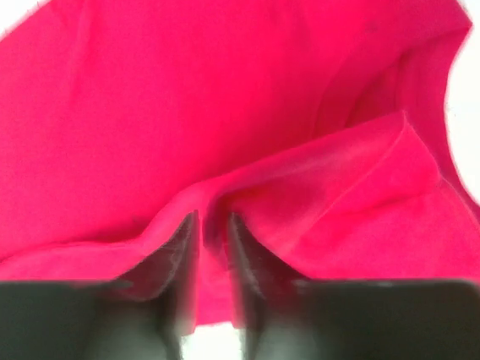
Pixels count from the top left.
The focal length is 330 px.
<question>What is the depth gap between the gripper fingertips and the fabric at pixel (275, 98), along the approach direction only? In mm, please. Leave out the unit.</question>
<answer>106</answer>
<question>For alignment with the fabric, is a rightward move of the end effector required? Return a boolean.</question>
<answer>True</answer>
